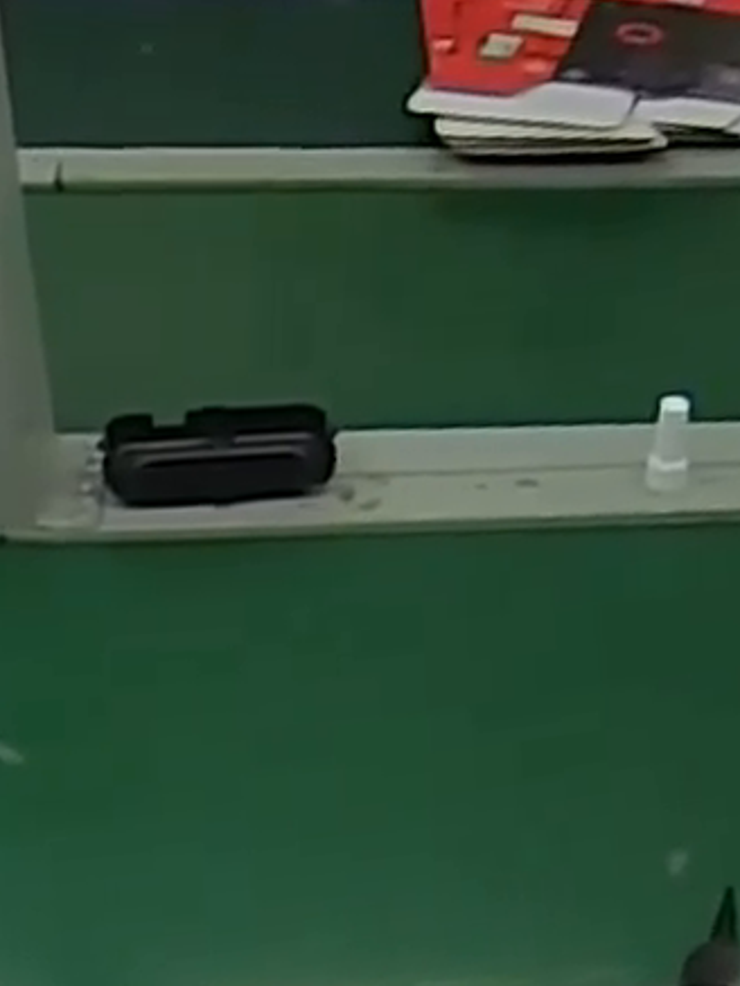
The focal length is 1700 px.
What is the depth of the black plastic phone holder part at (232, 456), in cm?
83.9
